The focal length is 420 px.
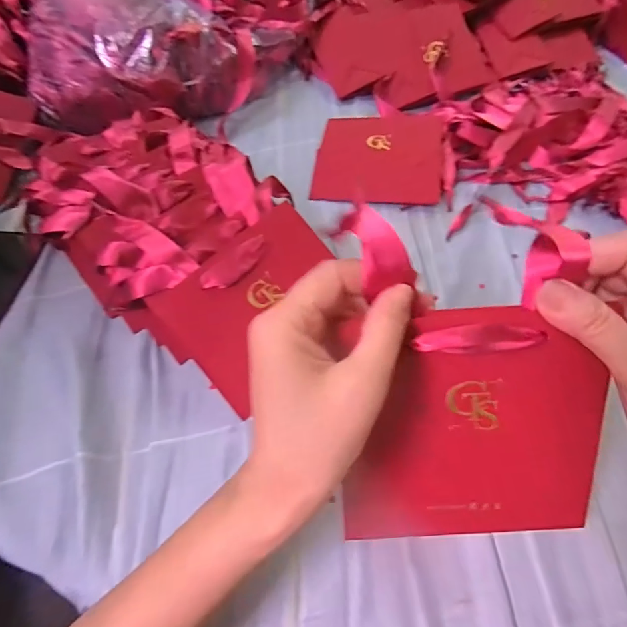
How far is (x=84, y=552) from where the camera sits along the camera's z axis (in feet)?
0.91

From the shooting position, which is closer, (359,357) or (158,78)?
(359,357)

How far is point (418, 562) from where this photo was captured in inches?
10.62

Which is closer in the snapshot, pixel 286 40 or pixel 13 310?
pixel 13 310

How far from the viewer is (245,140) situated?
1.676 ft

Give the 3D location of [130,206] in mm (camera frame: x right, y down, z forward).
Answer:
(-151, -89, 339)

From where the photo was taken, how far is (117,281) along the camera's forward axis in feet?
1.11

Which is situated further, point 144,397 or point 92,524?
point 144,397

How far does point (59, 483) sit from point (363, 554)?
22.0 centimetres

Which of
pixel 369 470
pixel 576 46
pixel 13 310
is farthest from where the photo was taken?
pixel 576 46

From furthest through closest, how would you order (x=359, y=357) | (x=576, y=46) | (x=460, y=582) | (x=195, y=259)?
(x=576, y=46)
(x=195, y=259)
(x=460, y=582)
(x=359, y=357)

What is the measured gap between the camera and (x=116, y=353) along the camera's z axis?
358mm

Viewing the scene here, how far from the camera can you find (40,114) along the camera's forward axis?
496 mm

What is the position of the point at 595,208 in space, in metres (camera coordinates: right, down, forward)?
(0.287, -0.108, 0.423)

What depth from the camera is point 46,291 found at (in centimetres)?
39.4

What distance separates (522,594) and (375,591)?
0.09 metres

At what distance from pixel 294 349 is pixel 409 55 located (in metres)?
0.53

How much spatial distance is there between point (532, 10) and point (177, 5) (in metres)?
0.48

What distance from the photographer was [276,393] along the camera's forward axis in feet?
0.59

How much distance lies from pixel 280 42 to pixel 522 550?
63.8cm

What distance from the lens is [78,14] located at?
480 millimetres

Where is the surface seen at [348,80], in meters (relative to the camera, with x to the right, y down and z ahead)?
(0.047, -0.314, 0.550)

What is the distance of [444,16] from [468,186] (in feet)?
0.89
